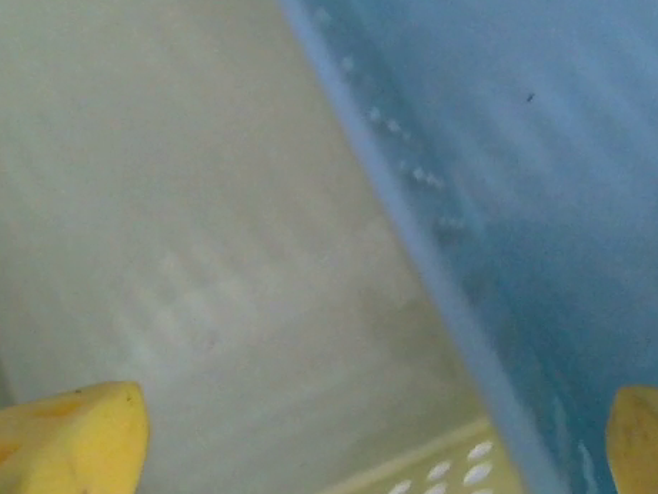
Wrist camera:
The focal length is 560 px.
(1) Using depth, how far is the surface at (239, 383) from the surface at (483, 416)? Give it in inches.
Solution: ~3.6 inches
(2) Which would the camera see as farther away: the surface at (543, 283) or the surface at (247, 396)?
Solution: The surface at (247, 396)
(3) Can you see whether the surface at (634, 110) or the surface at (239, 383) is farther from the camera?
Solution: The surface at (239, 383)
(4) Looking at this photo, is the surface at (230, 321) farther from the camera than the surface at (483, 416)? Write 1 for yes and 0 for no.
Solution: 1
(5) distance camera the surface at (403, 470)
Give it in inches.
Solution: ~7.9 inches
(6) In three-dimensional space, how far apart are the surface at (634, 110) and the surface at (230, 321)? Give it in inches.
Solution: ~6.5 inches
